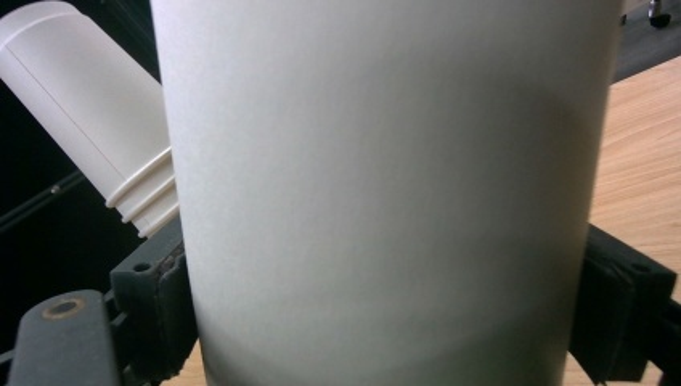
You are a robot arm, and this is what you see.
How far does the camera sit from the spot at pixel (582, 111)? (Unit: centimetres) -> 5
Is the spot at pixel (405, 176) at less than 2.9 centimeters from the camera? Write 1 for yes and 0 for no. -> 0
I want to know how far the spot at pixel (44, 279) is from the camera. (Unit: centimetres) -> 112
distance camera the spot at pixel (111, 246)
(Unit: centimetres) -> 129
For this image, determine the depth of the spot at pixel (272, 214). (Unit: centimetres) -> 5
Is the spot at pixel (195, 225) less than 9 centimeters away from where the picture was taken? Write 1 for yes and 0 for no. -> 1
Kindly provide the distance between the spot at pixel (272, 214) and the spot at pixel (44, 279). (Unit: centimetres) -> 146
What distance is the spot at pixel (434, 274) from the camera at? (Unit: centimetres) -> 5
